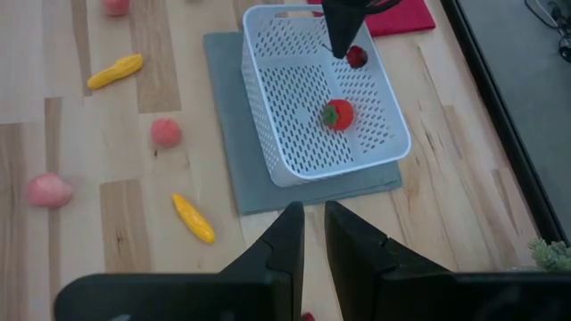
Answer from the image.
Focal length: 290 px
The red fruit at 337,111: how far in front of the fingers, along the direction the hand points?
25.9 cm or so.
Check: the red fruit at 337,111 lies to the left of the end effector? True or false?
False
